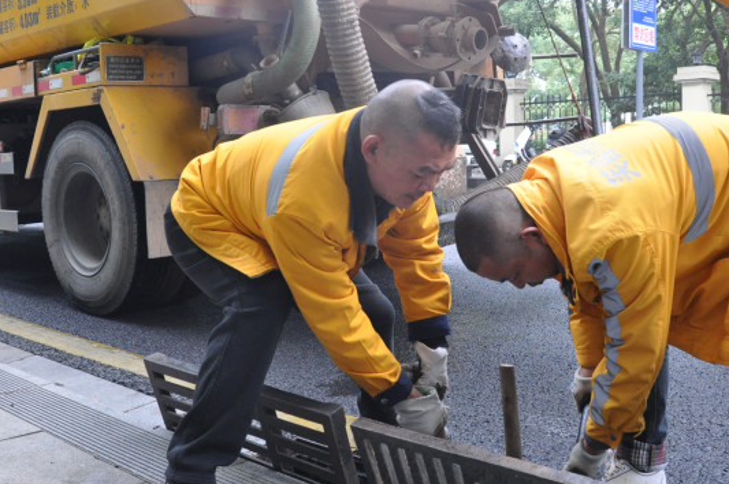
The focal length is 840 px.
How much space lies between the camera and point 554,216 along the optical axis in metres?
2.06

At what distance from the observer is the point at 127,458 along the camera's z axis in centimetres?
280

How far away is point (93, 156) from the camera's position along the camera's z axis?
478 cm

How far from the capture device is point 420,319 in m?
2.75

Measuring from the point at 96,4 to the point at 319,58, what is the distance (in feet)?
4.19

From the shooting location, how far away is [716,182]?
2.09m

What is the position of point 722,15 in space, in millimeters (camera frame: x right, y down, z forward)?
(8535, -5399, 20014)

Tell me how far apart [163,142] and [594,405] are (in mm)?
3061

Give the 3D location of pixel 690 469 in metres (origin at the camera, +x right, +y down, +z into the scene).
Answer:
(1.05, 0.74, 2.76)

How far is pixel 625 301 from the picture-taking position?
6.49ft

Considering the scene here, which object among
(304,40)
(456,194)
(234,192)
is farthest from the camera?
(456,194)

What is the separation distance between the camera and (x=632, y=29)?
34.5 feet

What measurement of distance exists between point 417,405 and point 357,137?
0.83 metres

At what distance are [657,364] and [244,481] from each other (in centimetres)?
132

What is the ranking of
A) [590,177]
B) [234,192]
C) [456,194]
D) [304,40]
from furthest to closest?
[456,194], [304,40], [234,192], [590,177]

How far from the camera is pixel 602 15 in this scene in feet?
69.0

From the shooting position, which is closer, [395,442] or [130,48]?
[395,442]

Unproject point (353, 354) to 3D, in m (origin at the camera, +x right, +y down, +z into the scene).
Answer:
(-0.03, 0.30, 2.26)

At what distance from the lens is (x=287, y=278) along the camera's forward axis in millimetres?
2245

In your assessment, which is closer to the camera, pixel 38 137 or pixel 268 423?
pixel 268 423

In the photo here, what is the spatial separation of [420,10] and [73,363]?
8.57ft

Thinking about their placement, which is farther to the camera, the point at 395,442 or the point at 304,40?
the point at 304,40

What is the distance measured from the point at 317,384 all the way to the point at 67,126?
2434 mm
